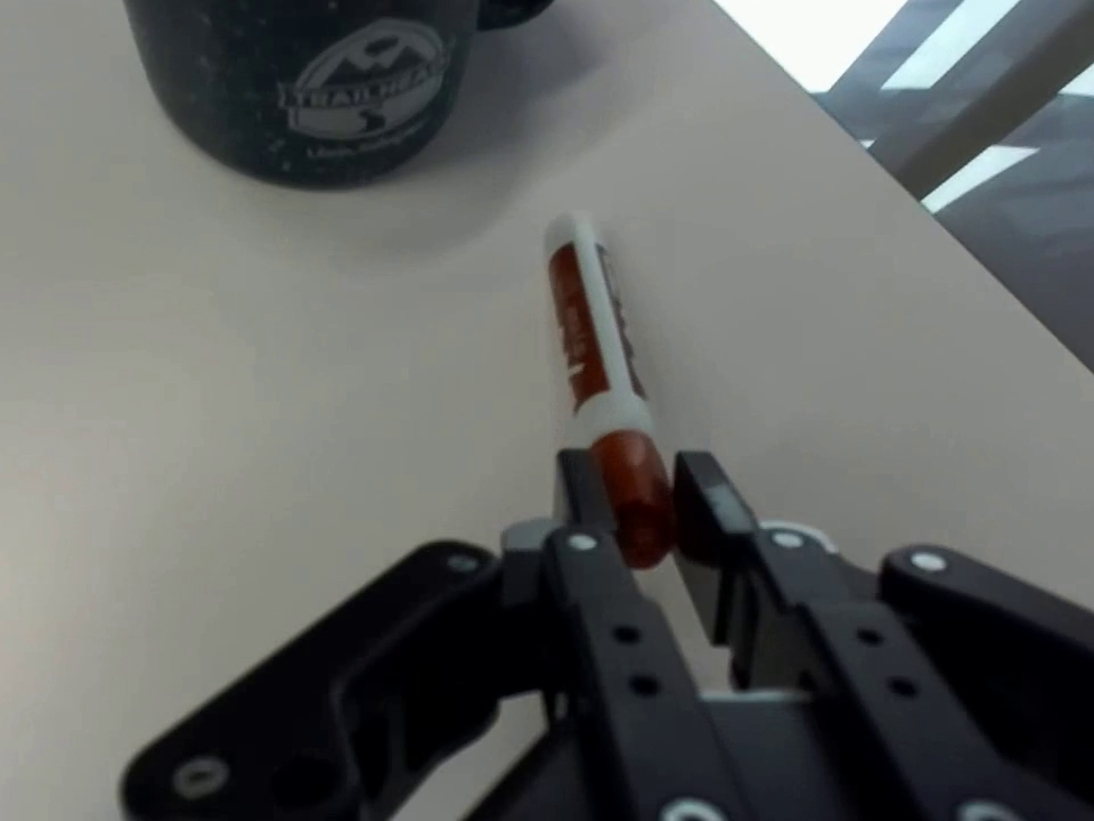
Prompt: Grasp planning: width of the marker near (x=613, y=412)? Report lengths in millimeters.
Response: Approximately 16 millimeters

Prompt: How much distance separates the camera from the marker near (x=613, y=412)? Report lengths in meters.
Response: Approximately 0.190 meters

